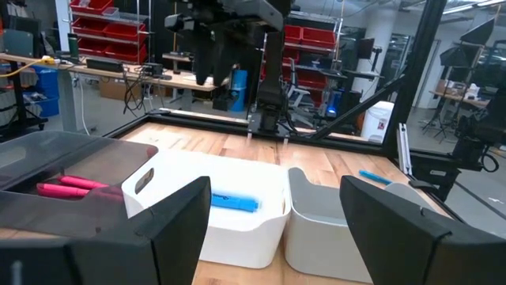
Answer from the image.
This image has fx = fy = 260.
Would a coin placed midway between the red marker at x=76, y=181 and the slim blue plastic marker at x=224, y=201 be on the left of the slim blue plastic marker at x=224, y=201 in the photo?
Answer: yes
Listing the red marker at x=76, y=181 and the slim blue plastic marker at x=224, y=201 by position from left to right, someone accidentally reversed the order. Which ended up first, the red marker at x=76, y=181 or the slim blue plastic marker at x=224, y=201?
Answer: the slim blue plastic marker
